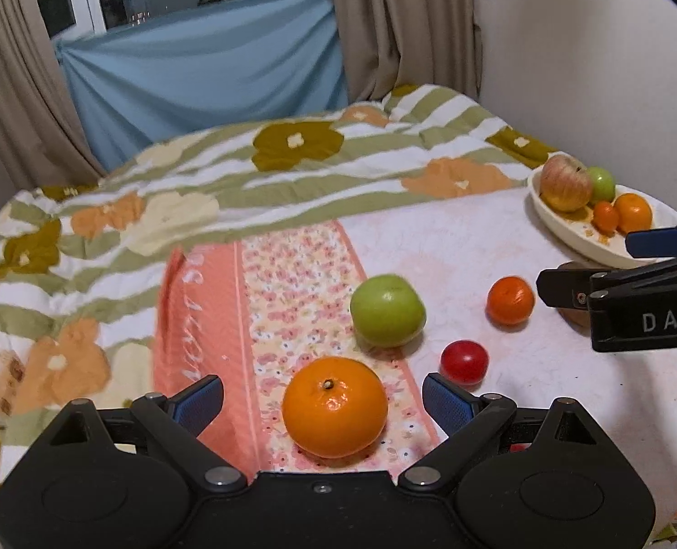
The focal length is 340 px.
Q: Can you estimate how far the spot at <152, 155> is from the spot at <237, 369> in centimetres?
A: 111.1
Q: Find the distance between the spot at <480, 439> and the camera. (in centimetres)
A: 7.2
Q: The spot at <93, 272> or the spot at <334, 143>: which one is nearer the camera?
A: spot at <93, 272>
